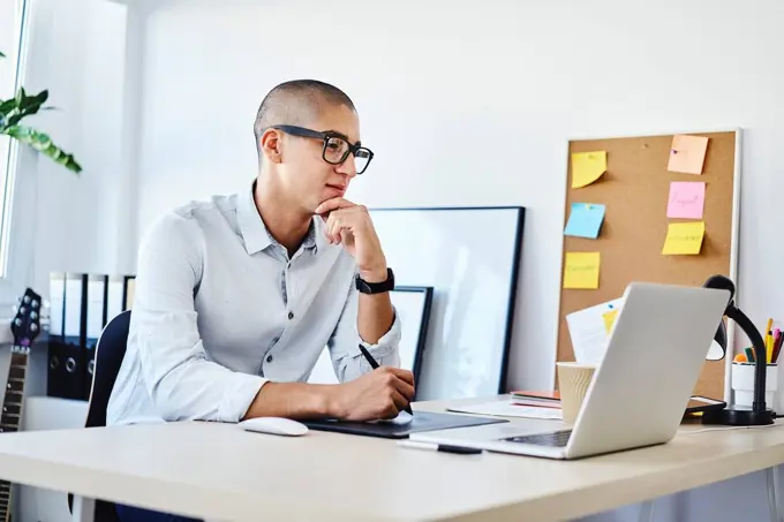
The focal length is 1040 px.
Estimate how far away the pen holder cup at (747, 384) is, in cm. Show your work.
Edge pixels: (730, 385), (777, 385)
Actual span ≈ 9.1 cm
Span in the image = 777 − 730 = 47 px
Distance from the camera = focal length × actual span ÷ span in the image = 1040 × 9.1 ÷ 47 = 201.4 cm
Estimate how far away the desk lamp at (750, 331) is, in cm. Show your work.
Edge pixels: (728, 278), (727, 425)
Actual span ≈ 26.5 cm
Span in the image = √((728 − 727)² + (425 − 278)²) = 147 px
Distance from the camera = focal length × actual span ÷ span in the image = 1040 × 26.5 ÷ 147 = 187.5 cm
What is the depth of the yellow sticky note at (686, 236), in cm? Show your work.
Edge pixels: (665, 238), (703, 238)
Actual span ≈ 8.6 cm
Span in the image = 703 − 665 = 38 px
Distance from the camera = focal length × actual span ÷ span in the image = 1040 × 8.6 ÷ 38 = 235.4 cm
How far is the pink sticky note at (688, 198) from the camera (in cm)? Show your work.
Edge pixels: (667, 200), (704, 200)
Actual span ≈ 8.4 cm
Span in the image = 704 − 667 = 37 px
Distance from the camera = focal length × actual span ÷ span in the image = 1040 × 8.4 ÷ 37 = 236.1 cm
